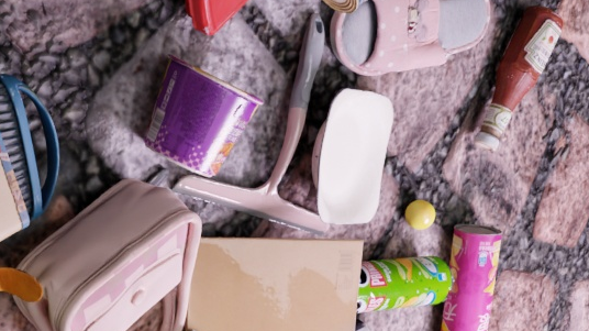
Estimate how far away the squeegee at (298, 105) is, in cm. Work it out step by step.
Edge pixels: (318, 13), (174, 191)
Physical size ≈ 26.8 cm
Apparent size = √((318 - 174)² + (191 - 13)²) = 229 px
Focal length ≈ 1010 px
Distance = focal length × physical size / apparent size = 1010 × 26.8 / 229 = 118.2 cm
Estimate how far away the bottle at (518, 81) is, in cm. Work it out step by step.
Edge pixels: (549, 9), (482, 146)
Physical size ≈ 21.2 cm
Apparent size = √((549 - 482)² + (146 - 9)²) = 153 px
Distance = focal length × physical size / apparent size = 1010 × 21.2 / 153 = 139.9 cm
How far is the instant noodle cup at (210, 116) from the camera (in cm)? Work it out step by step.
Edge pixels: (168, 59), (261, 105)
Physical size ≈ 11.0 cm
Apparent size = √((261 - 168)² + (105 - 59)²) = 104 px
Distance = focal length × physical size / apparent size = 1010 × 11.0 / 104 = 106.8 cm
